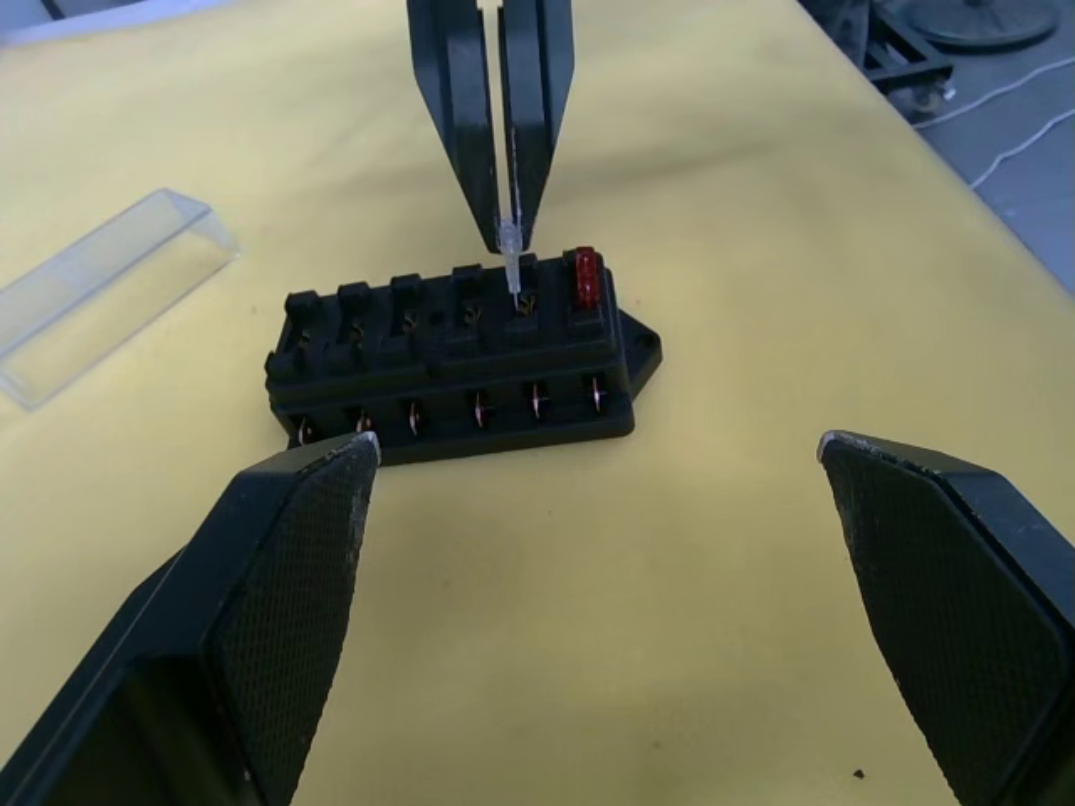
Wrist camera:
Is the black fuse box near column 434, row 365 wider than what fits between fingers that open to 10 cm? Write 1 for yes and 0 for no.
0

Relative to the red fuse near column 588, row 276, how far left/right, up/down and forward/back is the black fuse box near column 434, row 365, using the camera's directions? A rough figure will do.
Left 4 cm; down 2 cm; forward 0 cm.

